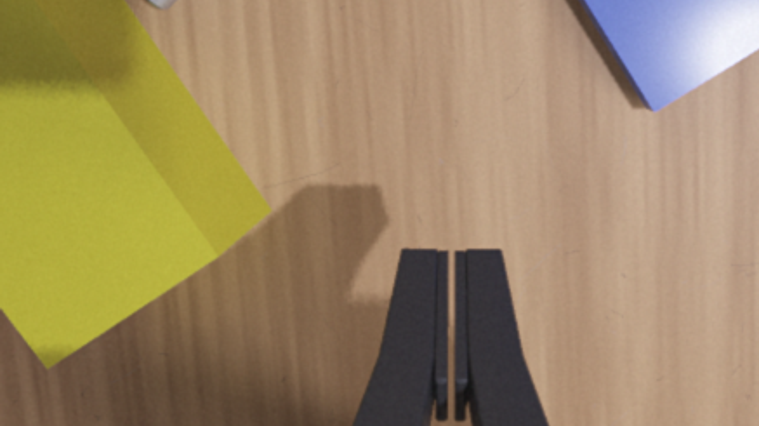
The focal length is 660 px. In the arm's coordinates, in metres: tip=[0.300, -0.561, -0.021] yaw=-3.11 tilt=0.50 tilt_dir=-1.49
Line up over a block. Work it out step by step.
Block: at (99, 162)
Spot straight below the gripper: (458, 199)
Gap right in the picture ~ -0.072 m
Gap up in the picture ~ 0.015 m
Picture right, in the arm's axes = (cos(yaw), sin(yaw)) = (cos(-3.11), sin(-3.11)) = (-1.000, -0.032)
Picture up, in the arm's axes = (-sin(yaw), cos(yaw)) = (0.032, -1.000)
Move = gap right * picture right + gap up * picture up = -0.072 * (-1.000, -0.032) + 0.015 * (0.032, -1.000) = (0.072, -0.013) m
New position = tip + move = (0.300, -0.561) + (0.072, -0.013) = (0.372, -0.574) m
Distance to move = sqrt(0.072**2 + (-0.013)**2) = 0.073 m
Lined up before the move (within 0.02 m)? 0.073 >= 0.02, so no
